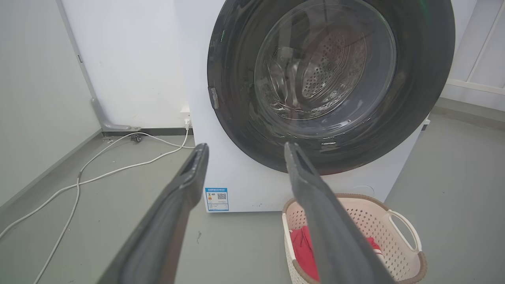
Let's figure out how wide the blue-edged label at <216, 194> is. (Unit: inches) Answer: Around 3 in across.
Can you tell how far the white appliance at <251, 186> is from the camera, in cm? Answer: Depth: 61 cm.
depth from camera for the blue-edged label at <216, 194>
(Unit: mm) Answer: Somewhere near 624 mm.
